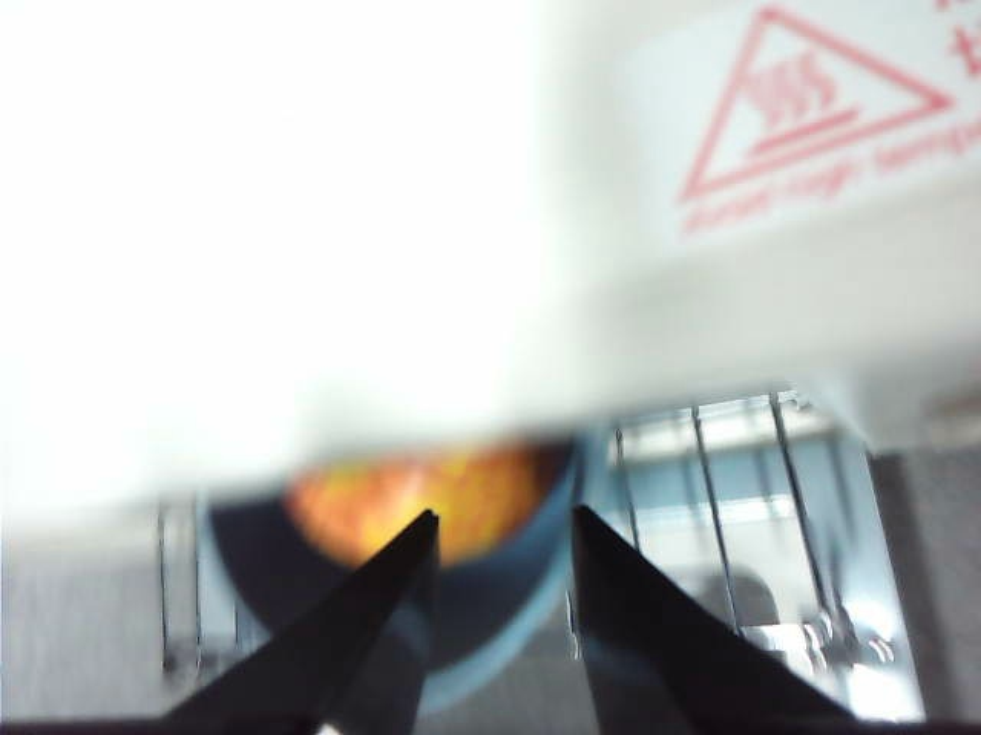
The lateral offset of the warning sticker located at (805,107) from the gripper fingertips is 23 millimetres right.
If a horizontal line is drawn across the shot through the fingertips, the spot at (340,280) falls above it.
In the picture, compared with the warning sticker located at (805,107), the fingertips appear lower.
